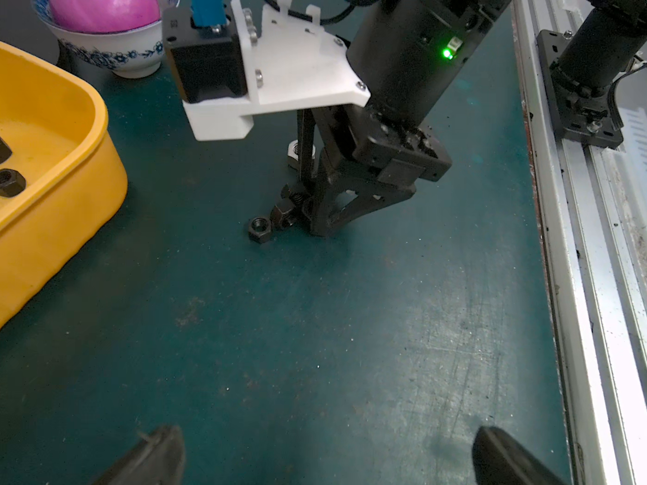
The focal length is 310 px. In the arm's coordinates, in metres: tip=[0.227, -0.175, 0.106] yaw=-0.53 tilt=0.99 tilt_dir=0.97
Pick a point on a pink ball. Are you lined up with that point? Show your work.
Pink ball: pixel (112, 21)
Going straight down, the gripper lands at: (312, 451)
Gap right in the image ≈ -0.164 m
Gap up in the image ≈ 0.272 m
Image right, in the arm's axes = (cos(yaw), sin(yaw)) = (cos(-0.53), sin(-0.53)) = (0.863, -0.506)
Image up, in the arm's axes = (-sin(yaw), cos(yaw)) = (0.506, 0.863)
Move = gap right × image right + gap up × image up = -0.164 × (0.863, -0.506) + 0.272 × (0.506, 0.863) = (-0.004, 0.318) m
Target = tip + move = (0.227, -0.175) + (-0.004, 0.318) = (0.223, 0.143) m
Length of the move = √((-0.004)² + 0.318²) = 0.318 m
Lined up (within 0.02 m)? 0.318 ≥ 0.02, so no
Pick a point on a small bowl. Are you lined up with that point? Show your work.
Small bowl: pixel (127, 52)
Going straight down, the gripper lands at: (312, 451)
Gap right in the image ≈ -0.165 m
Gap up in the image ≈ 0.277 m
Image right, in the arm's axes = (cos(yaw), sin(yaw)) = (cos(-0.53), sin(-0.53)) = (0.863, -0.506)
Image up, in the arm's axes = (-sin(yaw), cos(yaw)) = (0.506, 0.863)
Move = gap right × image right + gap up × image up = -0.165 × (0.863, -0.506) + 0.277 × (0.506, 0.863) = (-0.002, 0.323) m
Target = tip + move = (0.227, -0.175) + (-0.002, 0.323) = (0.225, 0.148) m
Length of the move = √((-0.002)² + 0.323²) = 0.323 m
Lined up (within 0.02 m)? 0.323 ≥ 0.02, so no
